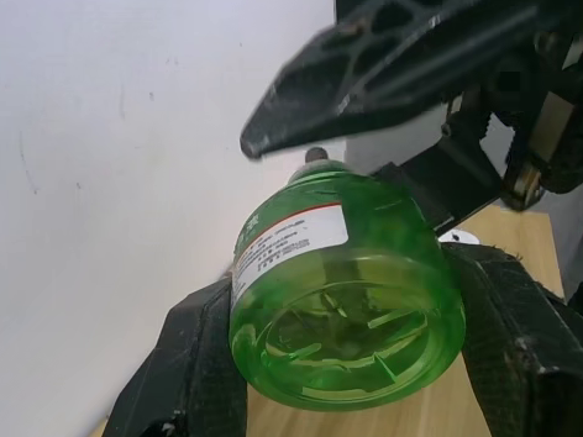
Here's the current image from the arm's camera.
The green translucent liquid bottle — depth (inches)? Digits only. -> 3.3
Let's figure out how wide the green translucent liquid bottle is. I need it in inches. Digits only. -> 1.5
